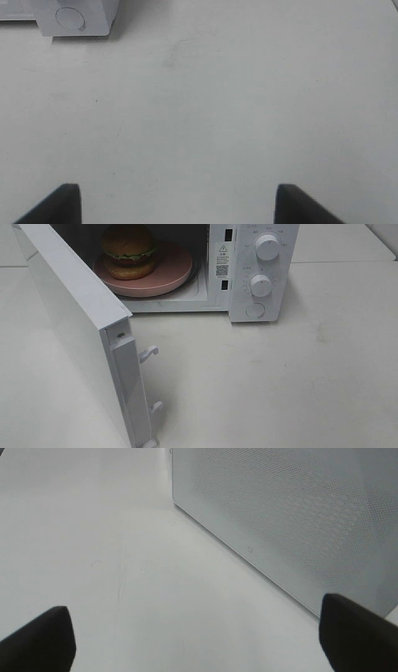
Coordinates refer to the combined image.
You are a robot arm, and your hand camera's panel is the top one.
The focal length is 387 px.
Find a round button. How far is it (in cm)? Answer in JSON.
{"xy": [71, 18], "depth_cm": 49.9}
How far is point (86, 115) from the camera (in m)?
0.456
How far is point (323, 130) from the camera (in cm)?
42.6
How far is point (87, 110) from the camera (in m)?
0.461
